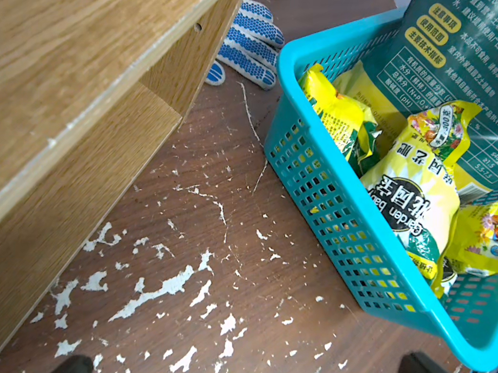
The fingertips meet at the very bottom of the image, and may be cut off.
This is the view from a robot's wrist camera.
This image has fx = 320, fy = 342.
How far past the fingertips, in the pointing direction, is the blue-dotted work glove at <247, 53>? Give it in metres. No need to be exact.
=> 0.33 metres
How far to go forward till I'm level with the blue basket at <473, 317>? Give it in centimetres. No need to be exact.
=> 12 centimetres
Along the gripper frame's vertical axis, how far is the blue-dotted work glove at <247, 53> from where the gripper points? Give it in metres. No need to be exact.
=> up by 0.05 metres
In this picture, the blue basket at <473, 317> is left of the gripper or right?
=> right
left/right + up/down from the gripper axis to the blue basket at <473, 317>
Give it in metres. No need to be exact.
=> right by 0.19 metres, down by 0.11 metres
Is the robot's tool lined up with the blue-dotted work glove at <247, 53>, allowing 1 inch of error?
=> nope
